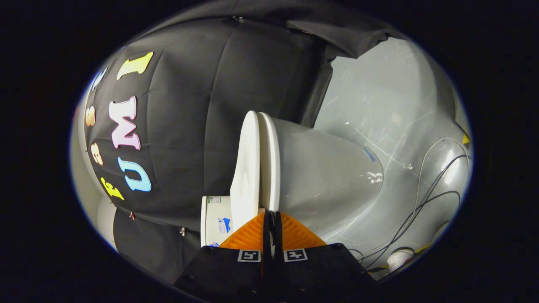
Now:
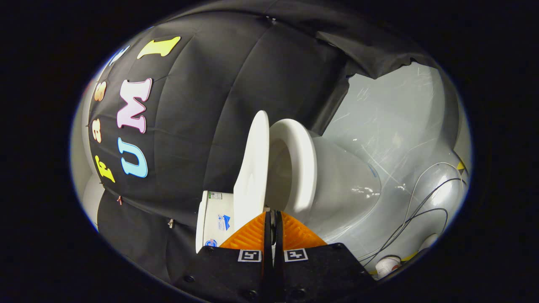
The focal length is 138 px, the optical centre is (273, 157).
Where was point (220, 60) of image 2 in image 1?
[194, 67]
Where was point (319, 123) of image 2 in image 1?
[309, 112]
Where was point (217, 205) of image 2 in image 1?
[216, 209]
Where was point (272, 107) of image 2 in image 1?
[256, 103]
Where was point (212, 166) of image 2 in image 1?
[210, 171]
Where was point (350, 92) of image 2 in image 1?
[335, 76]
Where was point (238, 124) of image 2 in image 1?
[226, 126]
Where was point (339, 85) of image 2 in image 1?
[322, 70]
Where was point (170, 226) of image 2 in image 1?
[182, 234]
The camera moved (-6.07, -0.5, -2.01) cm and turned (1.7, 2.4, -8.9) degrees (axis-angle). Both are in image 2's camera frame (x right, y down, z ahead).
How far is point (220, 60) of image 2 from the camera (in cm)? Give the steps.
Match in image 1: (194, 67)
Lens distortion: too large to triangulate
Depth ≈ 45.5 cm
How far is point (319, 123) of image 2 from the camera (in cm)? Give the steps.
Match in image 1: (309, 112)
Lens distortion: too large to triangulate
Depth ≈ 76.2 cm
